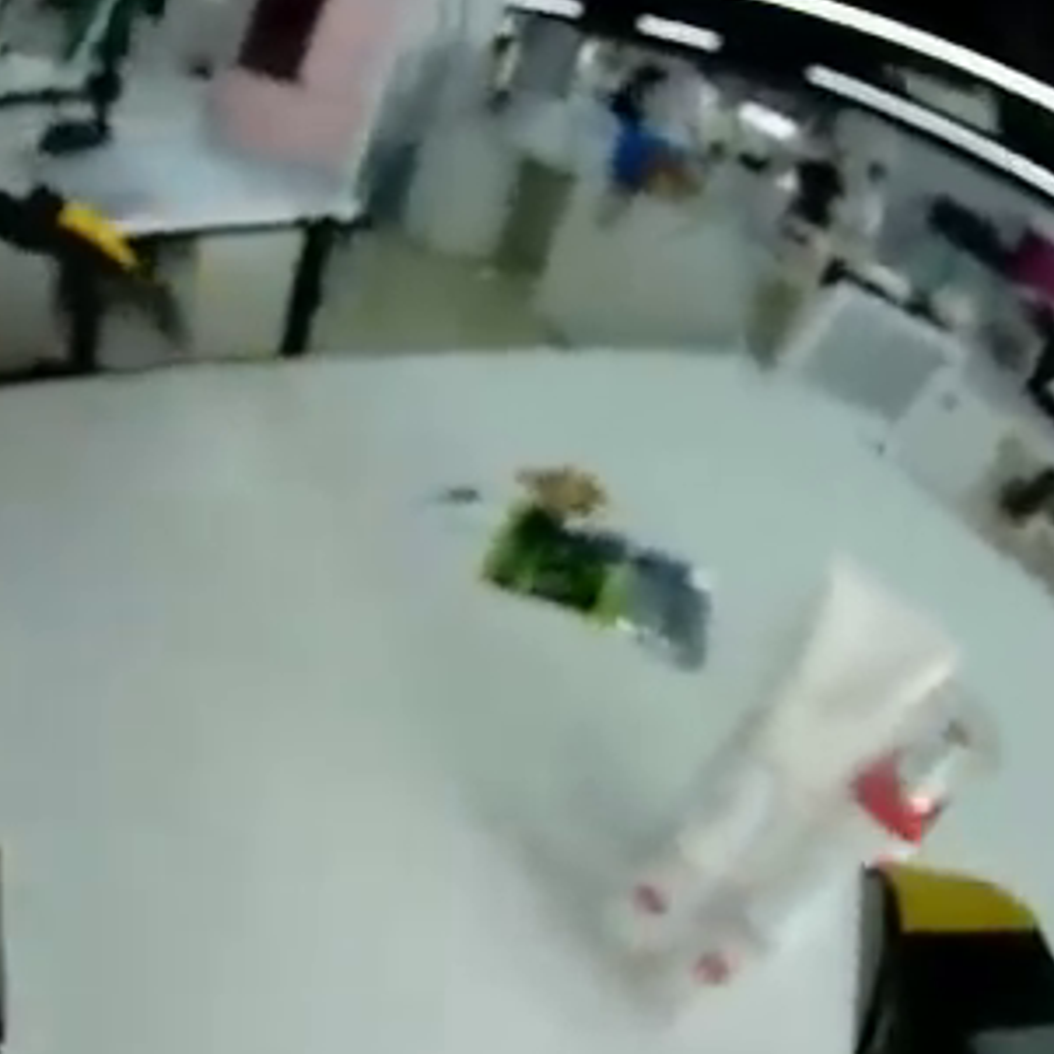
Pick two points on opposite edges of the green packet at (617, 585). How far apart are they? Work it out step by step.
Physical span ≈ 16.2 cm
Edges: (499, 534), (704, 623)
Apparent span = √((704 − 499)² + (623 − 534)²) = 223 px
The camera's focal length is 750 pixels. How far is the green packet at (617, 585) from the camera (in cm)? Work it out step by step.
Distance from the camera = focal length × physical span ÷ apparent span = 750 × 16.2 ÷ 223 = 54.5 cm
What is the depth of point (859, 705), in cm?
23.5
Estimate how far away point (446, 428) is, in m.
0.638
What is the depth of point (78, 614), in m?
0.367
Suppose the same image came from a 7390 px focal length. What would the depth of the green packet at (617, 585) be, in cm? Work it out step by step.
Distance from the camera = focal length × physical span ÷ apparent span = 7390 × 16.2 ÷ 223 = 536.9 cm
